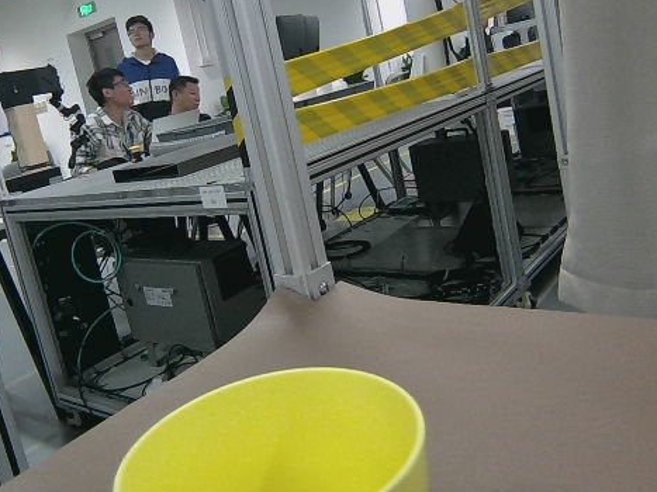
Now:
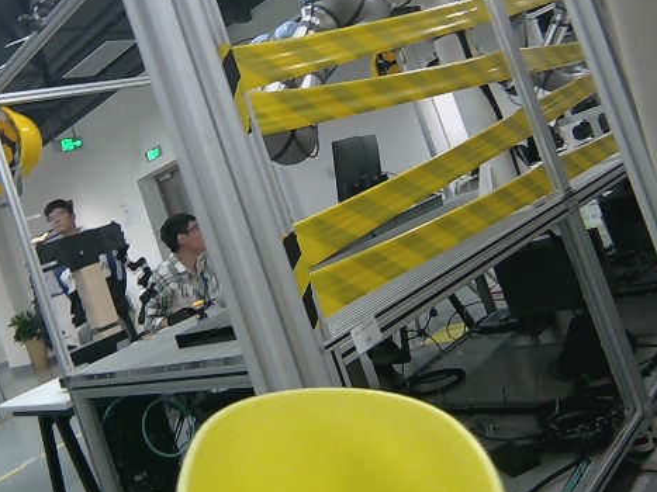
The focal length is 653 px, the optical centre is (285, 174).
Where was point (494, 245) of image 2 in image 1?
[416, 122]
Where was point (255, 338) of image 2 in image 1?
[249, 87]
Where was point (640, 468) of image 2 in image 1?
hidden
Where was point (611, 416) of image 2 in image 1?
[490, 284]
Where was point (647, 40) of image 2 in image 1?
out of view
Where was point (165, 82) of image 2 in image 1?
out of view
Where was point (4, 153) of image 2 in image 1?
out of view
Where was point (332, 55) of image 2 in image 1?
out of view
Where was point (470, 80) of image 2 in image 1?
out of view
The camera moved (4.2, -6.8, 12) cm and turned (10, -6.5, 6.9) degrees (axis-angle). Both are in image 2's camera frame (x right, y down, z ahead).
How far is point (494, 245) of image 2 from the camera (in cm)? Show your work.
Same point in image 1: (416, 122)
Lens distortion: small
With the camera's turn undone = (416, 122) rotated by (-10, 6.5, -6.9) degrees = (495, 216)
Shift in y = 216 - 245 = -29 px
Pixels from centre = 216 - 174 = 42 px
Depth = (focal length * move down - pixels from centre * move ahead) / shift = (653 * (-6.8) - 42 * 12) / (-29) = (-4440.4 - 504) / (-29) = -4944.4 / (-29) = 170.5 cm
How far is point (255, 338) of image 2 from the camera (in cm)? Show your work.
Same point in image 1: (249, 87)
Lens distortion: small
With the camera's turn undone = (249, 87) rotated by (-10, 6.5, -6.9) degrees = (320, 202)
Shift in y = 202 - 338 = -136 px
Pixels from centre = 202 - 174 = 28 px
Depth = (focal length * move down - pixels from centre * move ahead) / shift = (653 * (-6.8) - 28 * 12) / (-136) = (-4440.4 - 336) / (-136) = -4776.4 / (-136) = 35.1 cm
